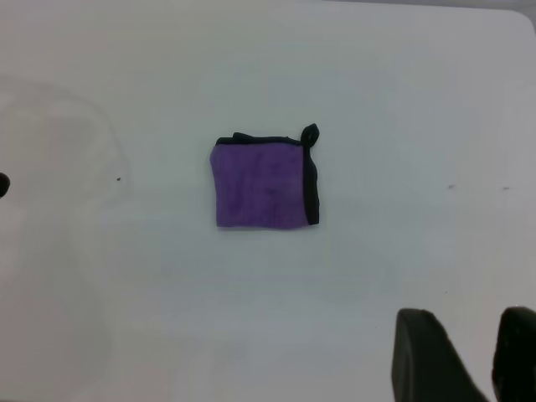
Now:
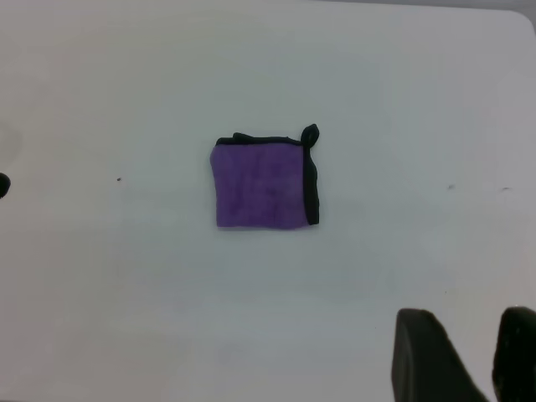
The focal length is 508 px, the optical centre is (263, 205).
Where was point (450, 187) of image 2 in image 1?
[450, 186]
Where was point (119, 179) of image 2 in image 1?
[118, 179]
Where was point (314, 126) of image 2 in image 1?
[314, 125]
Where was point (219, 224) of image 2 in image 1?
[218, 224]
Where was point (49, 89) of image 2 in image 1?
[49, 88]
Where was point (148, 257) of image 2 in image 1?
[148, 257]
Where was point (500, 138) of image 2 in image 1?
[500, 138]
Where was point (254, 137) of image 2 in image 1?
[254, 137]
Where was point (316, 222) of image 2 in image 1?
[317, 222]
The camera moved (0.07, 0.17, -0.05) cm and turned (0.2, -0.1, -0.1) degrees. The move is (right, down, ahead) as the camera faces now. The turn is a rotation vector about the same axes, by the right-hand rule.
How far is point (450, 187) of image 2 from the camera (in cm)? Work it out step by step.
Match in image 1: (450, 186)
Lens distortion: small
Corrected for the turn = (450, 186) rotated by (-0.2, 0.1, 0.1) degrees = (451, 188)
Shift in x = 451 - 450 = 1 px, too small to triangulate
Depth by eye ≈ 57.8 cm
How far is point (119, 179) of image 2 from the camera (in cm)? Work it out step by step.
Match in image 1: (118, 179)
Lens distortion: small
Corrected for the turn = (118, 179) rotated by (-0.2, 0.1, 0.1) degrees = (119, 181)
Shift in y = 181 - 179 = 2 px, too small to triangulate
Depth by eye ≈ 58.0 cm
